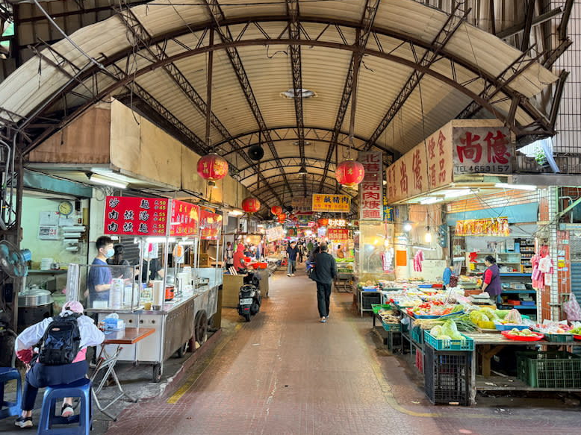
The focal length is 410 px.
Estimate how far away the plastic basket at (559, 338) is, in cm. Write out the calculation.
Edges: (544, 338), (573, 338)
Real size ≈ 38.7 cm
Size in the image = 573 - 544 = 29 px
Distance from the camera = focal length · real size / size in the image = 410 · 38.7 / 29 = 547.1 cm
